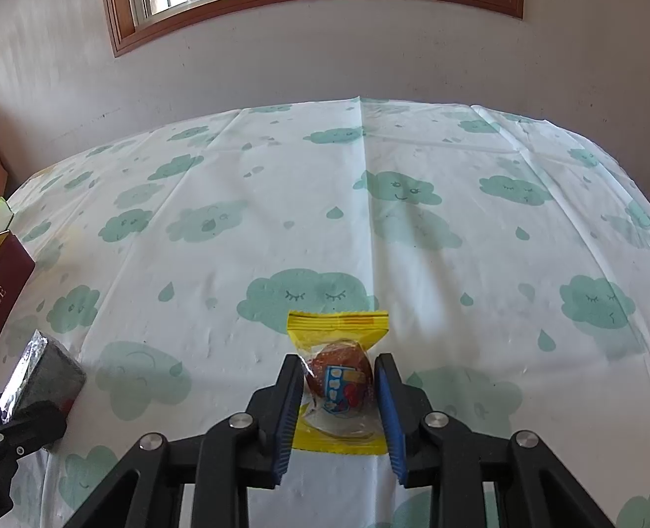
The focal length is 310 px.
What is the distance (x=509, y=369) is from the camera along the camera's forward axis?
0.383 feet

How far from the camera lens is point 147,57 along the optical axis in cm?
85.0

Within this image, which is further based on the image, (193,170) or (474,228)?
(193,170)

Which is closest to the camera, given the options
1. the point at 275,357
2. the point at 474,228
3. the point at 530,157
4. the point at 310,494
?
the point at 310,494

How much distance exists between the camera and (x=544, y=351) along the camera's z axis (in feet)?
0.392

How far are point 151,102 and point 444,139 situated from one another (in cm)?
124.2

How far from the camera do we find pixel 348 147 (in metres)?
0.277

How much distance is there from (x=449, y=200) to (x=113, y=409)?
25.4 centimetres

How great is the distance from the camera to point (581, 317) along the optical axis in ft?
0.420

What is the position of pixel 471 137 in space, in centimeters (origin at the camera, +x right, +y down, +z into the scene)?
(16.3, -14.6, 29.4)

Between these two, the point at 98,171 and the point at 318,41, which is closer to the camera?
the point at 98,171

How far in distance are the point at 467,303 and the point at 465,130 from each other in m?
0.259

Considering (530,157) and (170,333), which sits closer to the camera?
(170,333)

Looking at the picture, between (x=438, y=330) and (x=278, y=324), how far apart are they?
0.259 ft

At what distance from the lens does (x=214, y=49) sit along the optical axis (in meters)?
0.850

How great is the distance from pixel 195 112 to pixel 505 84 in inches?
46.28

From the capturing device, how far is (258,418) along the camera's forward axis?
7.6cm

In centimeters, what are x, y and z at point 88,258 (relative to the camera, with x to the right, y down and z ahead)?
(-20.7, -0.9, 20.6)

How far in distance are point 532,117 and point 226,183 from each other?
1.178 metres

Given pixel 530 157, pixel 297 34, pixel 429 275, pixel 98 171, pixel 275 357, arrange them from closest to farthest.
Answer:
pixel 275 357, pixel 429 275, pixel 530 157, pixel 98 171, pixel 297 34

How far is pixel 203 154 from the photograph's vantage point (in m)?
0.307

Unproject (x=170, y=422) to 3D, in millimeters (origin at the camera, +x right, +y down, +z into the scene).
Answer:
(-73, 72, 114)

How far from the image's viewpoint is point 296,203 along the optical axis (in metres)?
0.219
